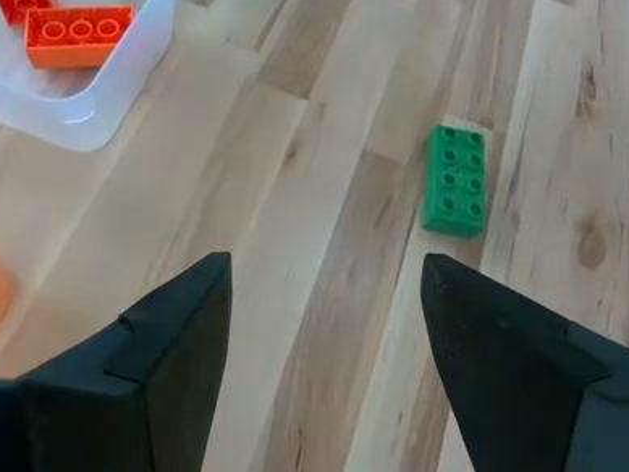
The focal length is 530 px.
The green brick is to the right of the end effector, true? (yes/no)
yes
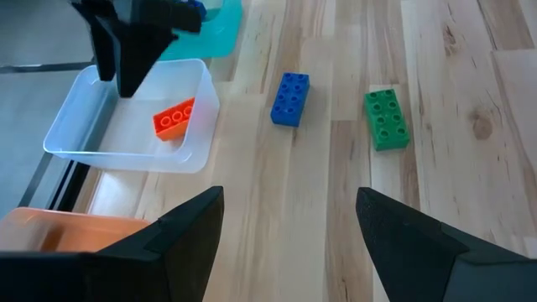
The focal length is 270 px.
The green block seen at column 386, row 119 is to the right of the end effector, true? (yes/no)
yes
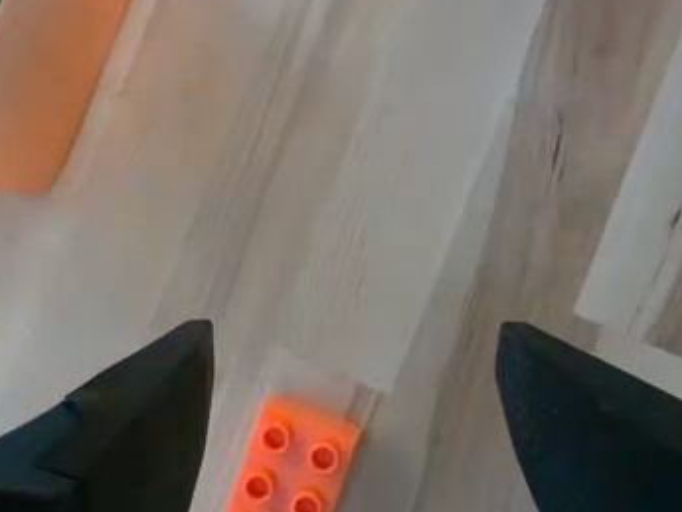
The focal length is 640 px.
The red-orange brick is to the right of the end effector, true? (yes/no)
no
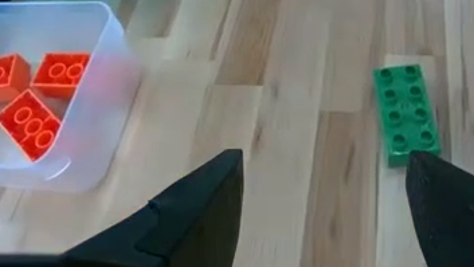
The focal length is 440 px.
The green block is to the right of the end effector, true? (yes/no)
yes
